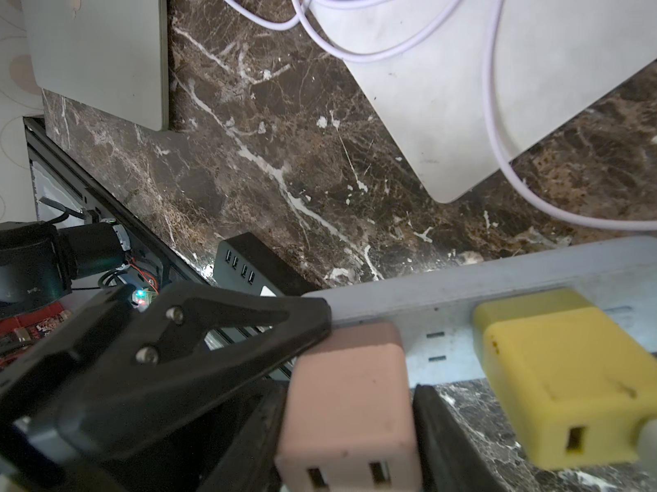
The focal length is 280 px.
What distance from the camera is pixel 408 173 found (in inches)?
7.40

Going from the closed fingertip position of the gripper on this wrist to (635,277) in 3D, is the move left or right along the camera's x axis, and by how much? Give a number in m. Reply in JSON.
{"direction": "right", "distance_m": 0.110}

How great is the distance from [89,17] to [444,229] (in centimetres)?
43.0

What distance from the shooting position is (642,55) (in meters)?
0.109

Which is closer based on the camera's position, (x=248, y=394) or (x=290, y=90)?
(x=248, y=394)

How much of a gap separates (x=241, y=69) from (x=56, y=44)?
310 mm

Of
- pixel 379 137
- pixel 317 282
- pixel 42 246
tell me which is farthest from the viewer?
pixel 42 246

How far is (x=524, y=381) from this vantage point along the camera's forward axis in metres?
0.074

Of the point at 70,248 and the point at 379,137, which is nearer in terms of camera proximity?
the point at 379,137

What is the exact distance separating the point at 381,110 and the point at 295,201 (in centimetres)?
10.6

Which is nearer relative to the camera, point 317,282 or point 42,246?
point 317,282

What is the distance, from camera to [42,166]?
526mm

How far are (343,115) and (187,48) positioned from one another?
181 mm

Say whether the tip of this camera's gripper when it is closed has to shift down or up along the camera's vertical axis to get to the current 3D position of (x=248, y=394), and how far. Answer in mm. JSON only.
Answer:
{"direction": "down", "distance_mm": 23}

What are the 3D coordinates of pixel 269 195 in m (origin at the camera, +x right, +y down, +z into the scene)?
(-0.053, -0.044, 0.262)

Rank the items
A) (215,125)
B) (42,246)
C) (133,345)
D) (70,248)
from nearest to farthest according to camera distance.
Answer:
(133,345) → (215,125) → (42,246) → (70,248)

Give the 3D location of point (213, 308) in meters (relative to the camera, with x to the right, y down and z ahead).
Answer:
(-0.051, 0.026, 0.130)

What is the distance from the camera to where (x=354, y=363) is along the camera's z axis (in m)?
0.091

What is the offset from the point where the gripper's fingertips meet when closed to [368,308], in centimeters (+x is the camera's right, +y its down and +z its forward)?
(0.9, -2.6, 2.1)

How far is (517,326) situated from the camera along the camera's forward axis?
0.293 ft

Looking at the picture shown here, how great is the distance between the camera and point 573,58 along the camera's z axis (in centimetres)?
12.1

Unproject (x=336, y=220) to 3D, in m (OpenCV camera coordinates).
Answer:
(0.008, -0.020, 0.229)

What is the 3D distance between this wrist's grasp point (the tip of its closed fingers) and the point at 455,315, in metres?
0.051

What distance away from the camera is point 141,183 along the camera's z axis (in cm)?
37.7

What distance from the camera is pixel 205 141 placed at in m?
0.291

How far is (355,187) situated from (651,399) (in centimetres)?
18.0

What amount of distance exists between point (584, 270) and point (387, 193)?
12.3cm
